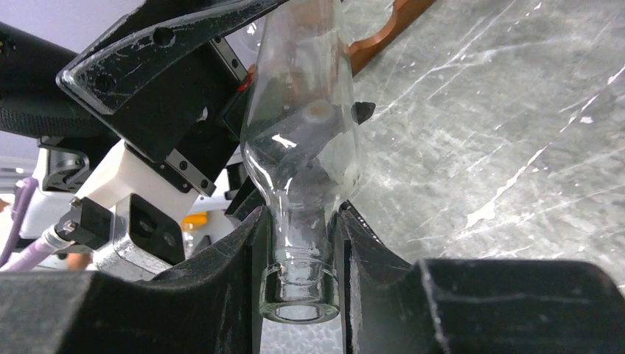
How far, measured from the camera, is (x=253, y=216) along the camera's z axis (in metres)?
0.130

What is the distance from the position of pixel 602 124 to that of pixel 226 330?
0.357 meters

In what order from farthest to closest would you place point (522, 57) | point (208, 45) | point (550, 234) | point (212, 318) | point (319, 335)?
point (319, 335)
point (522, 57)
point (550, 234)
point (208, 45)
point (212, 318)

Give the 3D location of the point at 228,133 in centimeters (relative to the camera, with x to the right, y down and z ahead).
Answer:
(-6.2, -2.9, 22.0)

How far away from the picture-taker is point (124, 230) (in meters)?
0.152

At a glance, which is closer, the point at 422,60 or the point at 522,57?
the point at 522,57

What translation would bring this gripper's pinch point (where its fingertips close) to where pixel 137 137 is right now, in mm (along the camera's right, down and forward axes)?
(-88, -38, 15)

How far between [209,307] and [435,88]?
1.322 ft

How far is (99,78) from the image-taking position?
5.39 inches

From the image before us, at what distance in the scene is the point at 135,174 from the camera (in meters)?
0.169

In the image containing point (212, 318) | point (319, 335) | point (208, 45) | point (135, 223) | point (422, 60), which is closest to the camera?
point (212, 318)

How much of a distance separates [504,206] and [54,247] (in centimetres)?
37.7

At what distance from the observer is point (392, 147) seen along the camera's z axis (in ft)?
1.459

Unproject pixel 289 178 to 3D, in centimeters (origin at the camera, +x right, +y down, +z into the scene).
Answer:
(-1.2, 0.1, 13.7)

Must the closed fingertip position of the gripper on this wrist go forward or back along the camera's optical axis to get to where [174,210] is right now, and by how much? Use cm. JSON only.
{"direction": "forward", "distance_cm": 4.1}

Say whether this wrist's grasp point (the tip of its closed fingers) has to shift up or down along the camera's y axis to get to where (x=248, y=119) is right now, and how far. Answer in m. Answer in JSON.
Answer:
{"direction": "up", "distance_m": 0.045}

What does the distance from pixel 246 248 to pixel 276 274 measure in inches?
1.17

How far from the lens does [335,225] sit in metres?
0.139

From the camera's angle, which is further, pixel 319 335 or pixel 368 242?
pixel 319 335

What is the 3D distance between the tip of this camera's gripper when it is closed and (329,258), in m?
0.027

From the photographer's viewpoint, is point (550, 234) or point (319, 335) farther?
point (319, 335)

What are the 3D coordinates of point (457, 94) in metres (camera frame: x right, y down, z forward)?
(0.167, -0.097, 0.382)

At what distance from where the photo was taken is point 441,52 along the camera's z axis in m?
0.398

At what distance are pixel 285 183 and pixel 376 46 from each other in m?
0.377

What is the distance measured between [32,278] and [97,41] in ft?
0.484

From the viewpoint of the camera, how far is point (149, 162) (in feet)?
0.585

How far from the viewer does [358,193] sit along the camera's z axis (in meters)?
0.484
